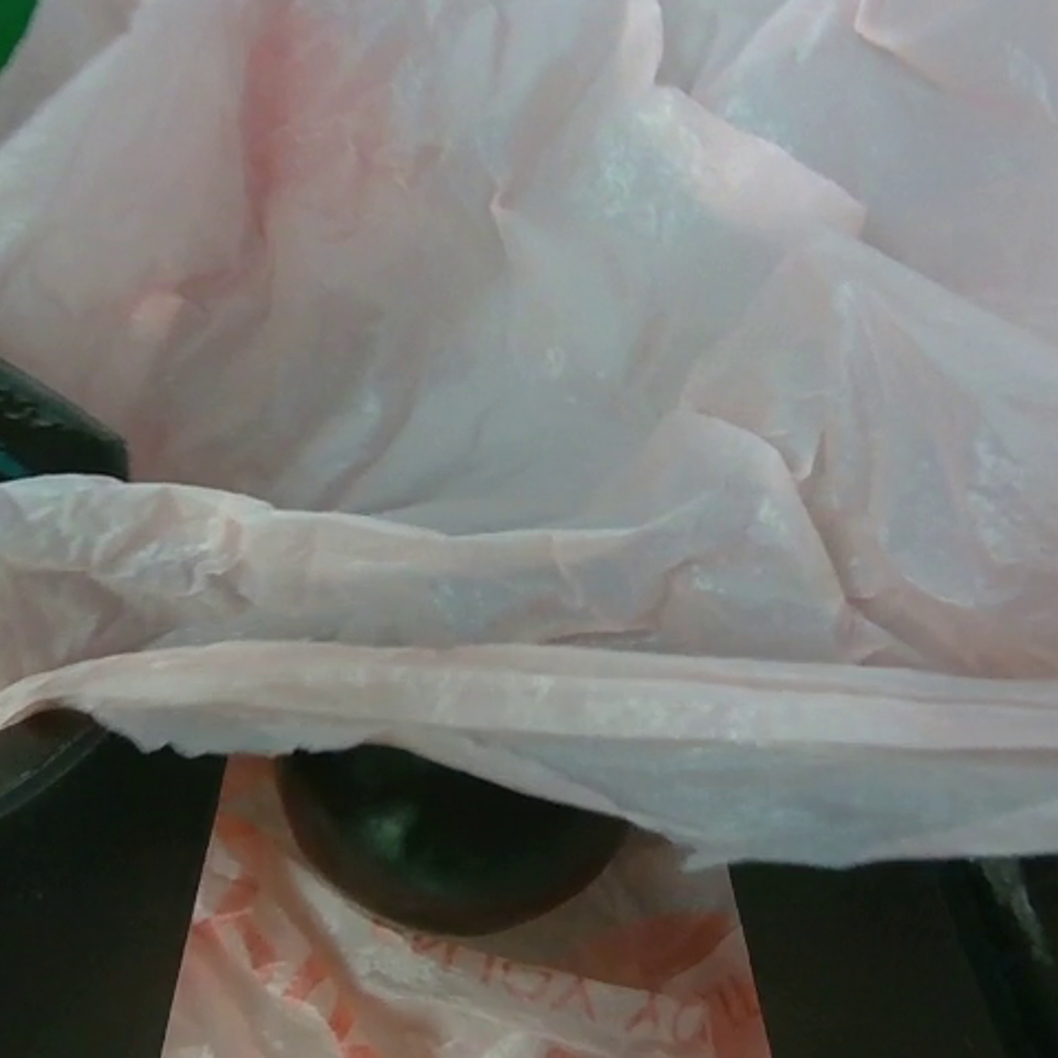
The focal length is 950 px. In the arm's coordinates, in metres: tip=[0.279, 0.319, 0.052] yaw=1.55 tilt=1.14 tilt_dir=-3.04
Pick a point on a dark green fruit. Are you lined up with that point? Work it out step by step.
Dark green fruit: at (452, 854)
Spot straight below the gripper: (464, 641)
Error right in the image ≈ 0.005 m
Error up in the image ≈ -0.030 m
Image right, in the arm's axes = (cos(yaw), sin(yaw)) = (cos(1.55), sin(1.55)) = (0.021, 1.000)
Image up, in the arm's axes = (-sin(yaw), cos(yaw)) = (-1.000, 0.021)
Move = error right · image right + error up · image up = 0.005 · (0.021, 1.000) + (-0.030) · (-1.000, 0.021) = (0.030, 0.004) m
Goal = tip + move = (0.279, 0.319) + (0.030, 0.004) = (0.309, 0.323) m
Length of the move = √(0.030² + 0.004²) = 0.030 m
Lined up (within 0.02 m)? 0.030 ≥ 0.02, so no
